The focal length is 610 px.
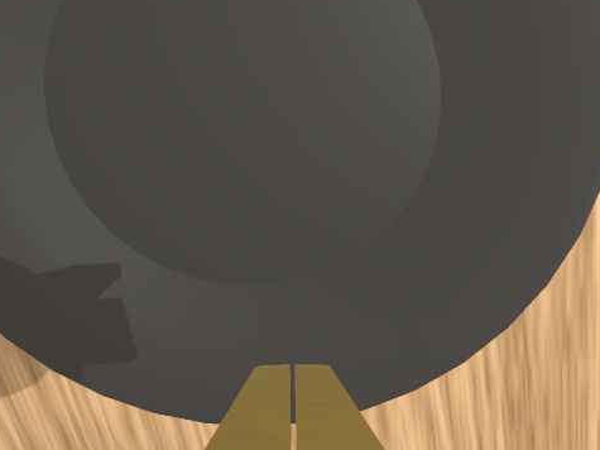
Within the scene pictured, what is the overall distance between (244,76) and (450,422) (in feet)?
0.515

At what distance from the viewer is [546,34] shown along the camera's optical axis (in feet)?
0.558

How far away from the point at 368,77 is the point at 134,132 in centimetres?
7.6

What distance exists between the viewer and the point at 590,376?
23.5cm

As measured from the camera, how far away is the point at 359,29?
181 mm

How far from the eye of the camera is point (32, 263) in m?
0.204

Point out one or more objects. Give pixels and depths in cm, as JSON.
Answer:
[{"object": "plate", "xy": [249, 129], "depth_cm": 19.4}]

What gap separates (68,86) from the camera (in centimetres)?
18.9

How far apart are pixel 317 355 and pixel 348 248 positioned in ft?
0.130

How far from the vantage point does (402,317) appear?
210 mm

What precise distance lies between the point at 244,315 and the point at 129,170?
6.5 centimetres

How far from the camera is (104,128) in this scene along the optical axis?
19.5 cm

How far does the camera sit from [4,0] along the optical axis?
174 mm

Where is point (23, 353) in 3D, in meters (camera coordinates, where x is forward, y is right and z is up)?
(0.236, -0.107, -0.049)

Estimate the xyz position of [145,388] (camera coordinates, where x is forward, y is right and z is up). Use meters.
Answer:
(0.216, -0.054, -0.058)
